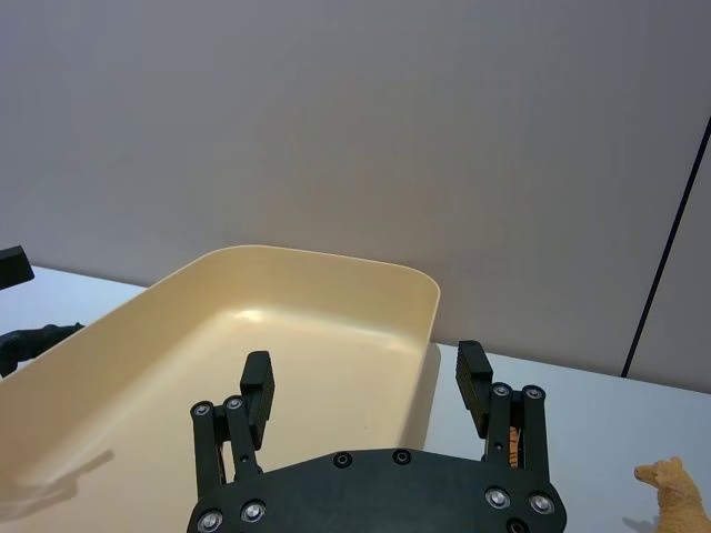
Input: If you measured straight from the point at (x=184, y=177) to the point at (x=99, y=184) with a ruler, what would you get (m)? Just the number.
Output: 0.121
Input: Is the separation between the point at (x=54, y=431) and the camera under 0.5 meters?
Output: yes
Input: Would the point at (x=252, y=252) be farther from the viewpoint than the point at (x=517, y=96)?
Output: yes
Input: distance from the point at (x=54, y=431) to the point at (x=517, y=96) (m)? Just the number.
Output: 0.422
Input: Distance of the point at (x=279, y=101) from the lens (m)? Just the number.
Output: 0.400
